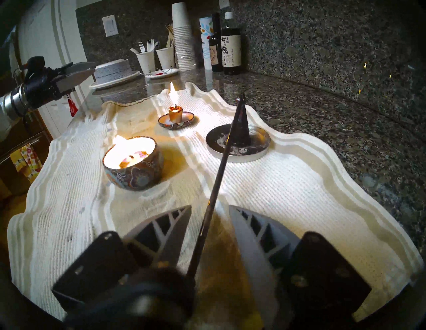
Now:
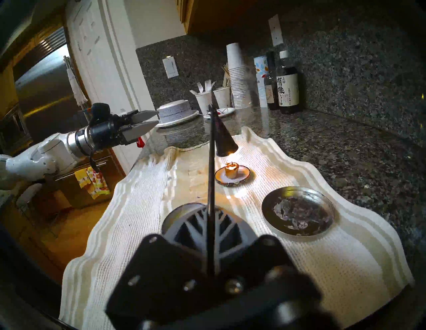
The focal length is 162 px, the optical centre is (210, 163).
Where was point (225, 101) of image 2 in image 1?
[169, 62]
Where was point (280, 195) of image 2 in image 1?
[222, 131]
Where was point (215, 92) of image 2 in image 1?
[158, 51]
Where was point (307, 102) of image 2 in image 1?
[248, 65]
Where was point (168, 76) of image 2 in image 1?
[107, 35]
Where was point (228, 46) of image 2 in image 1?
[173, 5]
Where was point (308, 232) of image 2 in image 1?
[247, 155]
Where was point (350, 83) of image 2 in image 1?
[289, 45]
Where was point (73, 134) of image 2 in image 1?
[9, 94]
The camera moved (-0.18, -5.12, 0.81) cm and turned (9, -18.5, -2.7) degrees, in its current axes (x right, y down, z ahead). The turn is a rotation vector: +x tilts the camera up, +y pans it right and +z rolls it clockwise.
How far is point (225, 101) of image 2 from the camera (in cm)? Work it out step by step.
Match in image 1: (169, 62)
Lens distortion: too large to triangulate
Depth by eye: about 85.2 cm
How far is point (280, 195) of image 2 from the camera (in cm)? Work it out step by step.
Match in image 1: (222, 131)
Lens distortion: small
Corrected for the turn = (222, 131) rotated by (-9, 18.5, 2.7) degrees = (278, 157)
Shift in y = 157 - 195 = -38 px
Pixels from centre = 157 - 163 = -6 px
Depth = (focal length * move down - pixels from centre * move ahead) / shift = (162 * (-5.12) - (-6) * 0.81) / (-38) = (-829.44 - (-4.86)) / (-38) = -824.58 / (-38) = 21.7 cm
